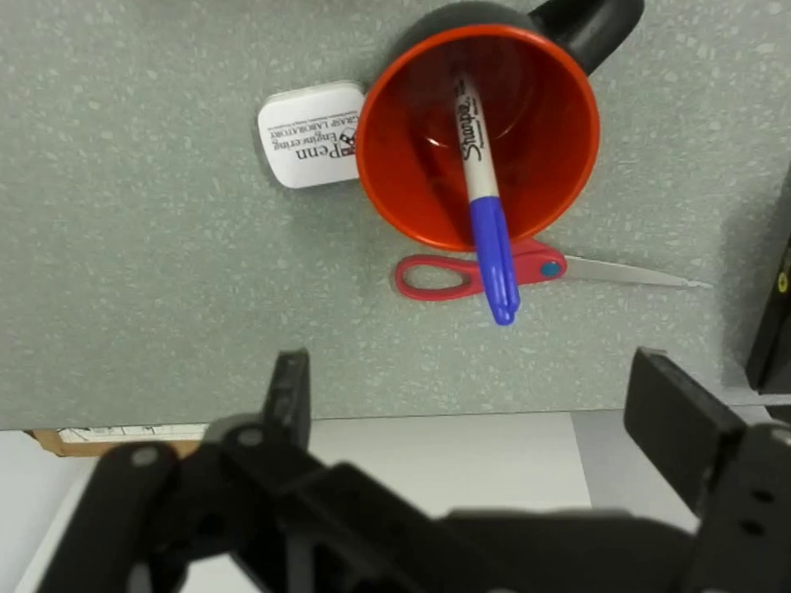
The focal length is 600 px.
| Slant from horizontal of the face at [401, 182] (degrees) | 85 |
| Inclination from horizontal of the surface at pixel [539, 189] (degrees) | 83 |
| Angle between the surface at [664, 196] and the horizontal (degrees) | 0 |
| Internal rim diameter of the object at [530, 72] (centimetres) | 8 |
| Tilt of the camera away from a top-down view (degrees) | 37 |
